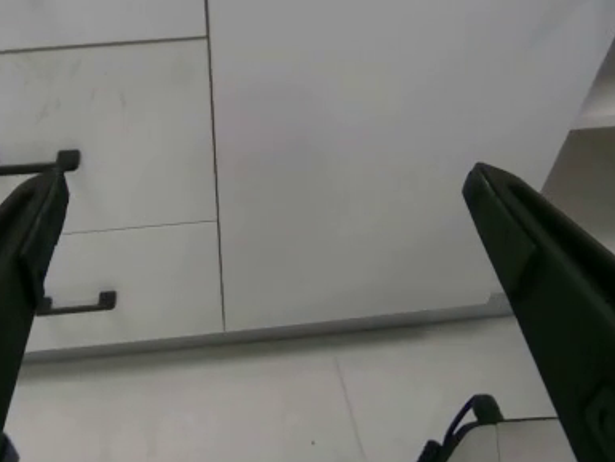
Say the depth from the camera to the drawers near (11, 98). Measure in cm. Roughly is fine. 44 cm
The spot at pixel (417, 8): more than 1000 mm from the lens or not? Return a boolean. False
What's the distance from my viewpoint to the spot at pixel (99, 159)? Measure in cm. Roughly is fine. 50 cm
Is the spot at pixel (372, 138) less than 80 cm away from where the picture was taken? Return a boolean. True
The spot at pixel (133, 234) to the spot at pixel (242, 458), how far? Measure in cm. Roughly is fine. 35 cm
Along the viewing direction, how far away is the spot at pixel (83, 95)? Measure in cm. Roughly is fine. 46 cm
